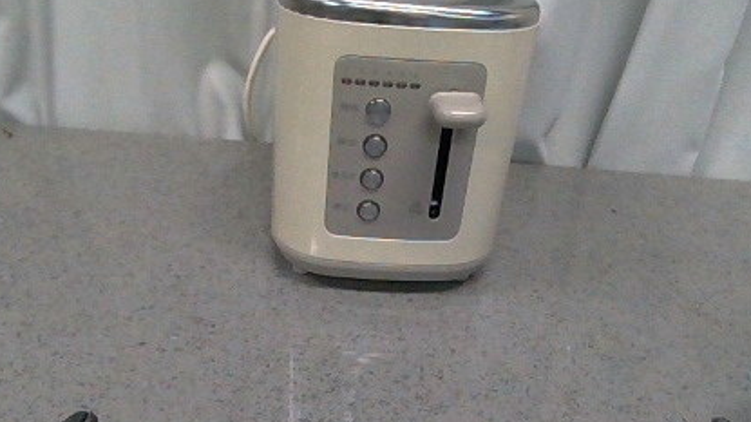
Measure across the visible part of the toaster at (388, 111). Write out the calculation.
Physical span ≈ 14.4 cm
Opposite edges: (275, 104), (517, 119)
Span in pixels = √((517 - 275)² + (119 - 104)²) = 242 px
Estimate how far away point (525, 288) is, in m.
0.507
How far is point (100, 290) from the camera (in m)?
0.473
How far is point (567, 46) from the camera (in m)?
0.638
